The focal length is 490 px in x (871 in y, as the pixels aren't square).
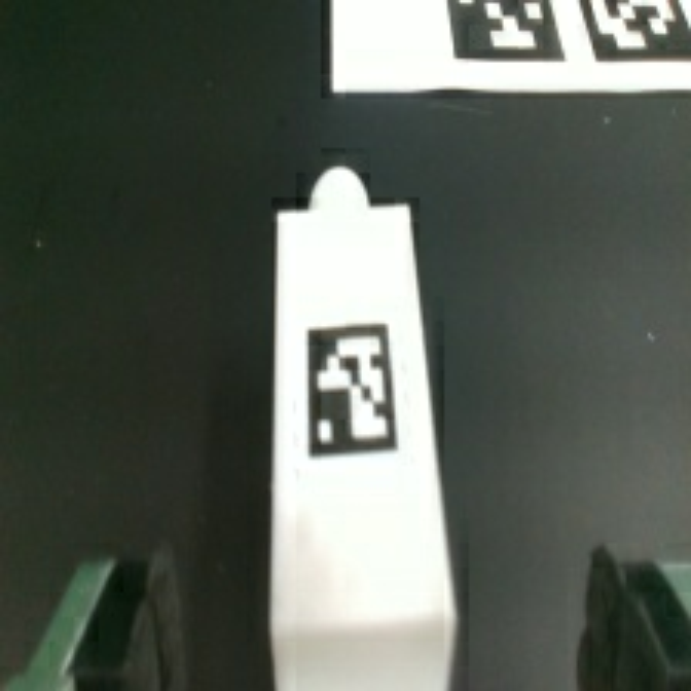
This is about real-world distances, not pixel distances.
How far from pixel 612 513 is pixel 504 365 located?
3.8 centimetres

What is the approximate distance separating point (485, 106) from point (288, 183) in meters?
0.082

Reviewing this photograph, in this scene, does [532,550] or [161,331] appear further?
[161,331]

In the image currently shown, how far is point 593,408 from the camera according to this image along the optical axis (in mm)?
150

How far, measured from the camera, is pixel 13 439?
0.143m

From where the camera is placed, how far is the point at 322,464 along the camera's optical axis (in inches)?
4.00

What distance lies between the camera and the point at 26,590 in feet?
0.419

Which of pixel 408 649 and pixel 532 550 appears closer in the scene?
pixel 408 649

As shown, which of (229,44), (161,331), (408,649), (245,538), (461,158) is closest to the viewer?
(408,649)

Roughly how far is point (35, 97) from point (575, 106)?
217mm

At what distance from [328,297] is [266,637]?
5.2 cm

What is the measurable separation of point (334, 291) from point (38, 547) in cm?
9.0

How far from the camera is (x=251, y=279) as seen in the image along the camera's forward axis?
0.542 feet

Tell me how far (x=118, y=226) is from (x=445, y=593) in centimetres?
13.6

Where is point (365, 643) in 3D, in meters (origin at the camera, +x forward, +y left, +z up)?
(0.092, -0.003, -0.032)

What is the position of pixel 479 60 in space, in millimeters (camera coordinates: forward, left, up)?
(207, -55, 67)

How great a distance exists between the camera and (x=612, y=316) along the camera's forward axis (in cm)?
16.2

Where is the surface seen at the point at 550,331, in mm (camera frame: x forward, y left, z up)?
(159, -65, 2)

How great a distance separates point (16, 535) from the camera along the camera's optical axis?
0.133 meters

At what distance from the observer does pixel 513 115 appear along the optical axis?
0.643ft

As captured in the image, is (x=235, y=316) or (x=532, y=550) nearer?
(x=532, y=550)

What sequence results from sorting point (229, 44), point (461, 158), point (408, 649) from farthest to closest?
point (229, 44), point (461, 158), point (408, 649)

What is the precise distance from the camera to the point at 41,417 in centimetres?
14.6
